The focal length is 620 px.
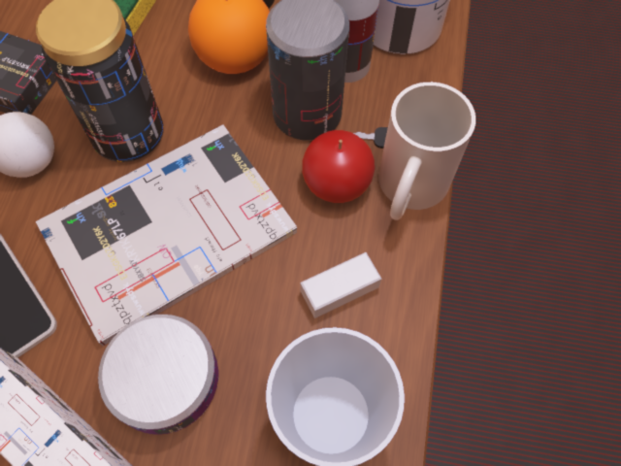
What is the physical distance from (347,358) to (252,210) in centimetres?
16.1

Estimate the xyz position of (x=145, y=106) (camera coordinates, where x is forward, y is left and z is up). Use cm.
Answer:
(52.5, 14.0, 10.7)

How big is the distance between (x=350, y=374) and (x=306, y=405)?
4.2 centimetres

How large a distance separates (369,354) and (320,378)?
68 millimetres

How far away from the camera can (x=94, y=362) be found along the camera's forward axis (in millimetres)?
491

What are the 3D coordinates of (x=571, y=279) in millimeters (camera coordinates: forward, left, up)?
(1291, -542, -96)

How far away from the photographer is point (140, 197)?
544 mm

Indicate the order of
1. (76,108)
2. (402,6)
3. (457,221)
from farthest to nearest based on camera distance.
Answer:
(457,221) > (402,6) > (76,108)

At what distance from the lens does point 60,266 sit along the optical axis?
0.515 meters

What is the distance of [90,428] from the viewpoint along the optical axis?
458 mm

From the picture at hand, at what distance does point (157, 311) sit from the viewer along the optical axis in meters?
0.504

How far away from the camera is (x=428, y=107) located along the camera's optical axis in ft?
1.707

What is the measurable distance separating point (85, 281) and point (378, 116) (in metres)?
0.305

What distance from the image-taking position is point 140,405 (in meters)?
0.443

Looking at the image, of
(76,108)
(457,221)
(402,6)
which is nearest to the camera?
(76,108)

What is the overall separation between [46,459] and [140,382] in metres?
0.088

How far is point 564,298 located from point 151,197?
0.996 m

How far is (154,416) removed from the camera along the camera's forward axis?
17.31 inches

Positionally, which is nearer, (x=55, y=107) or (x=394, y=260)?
(x=394, y=260)

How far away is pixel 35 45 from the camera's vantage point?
0.595m

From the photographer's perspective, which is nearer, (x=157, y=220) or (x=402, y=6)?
(x=157, y=220)

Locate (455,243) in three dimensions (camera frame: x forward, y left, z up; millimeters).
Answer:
(1324, -310, -22)

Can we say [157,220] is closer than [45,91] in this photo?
Yes
